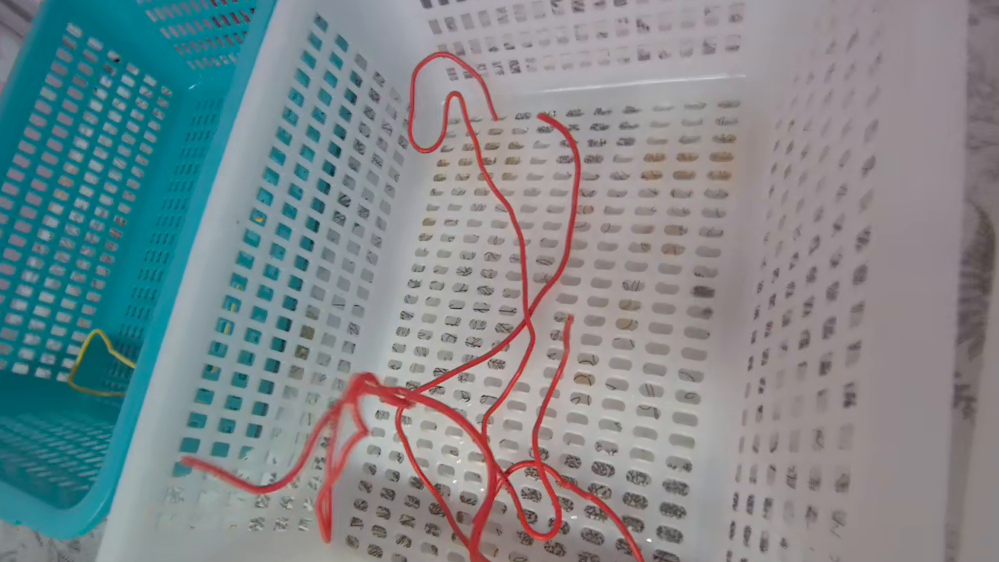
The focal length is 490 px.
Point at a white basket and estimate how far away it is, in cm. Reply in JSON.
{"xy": [750, 408], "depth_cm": 19.4}
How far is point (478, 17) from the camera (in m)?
0.27
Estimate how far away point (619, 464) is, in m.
0.23
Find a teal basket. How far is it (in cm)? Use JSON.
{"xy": [62, 251], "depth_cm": 38.3}
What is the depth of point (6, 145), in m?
0.35
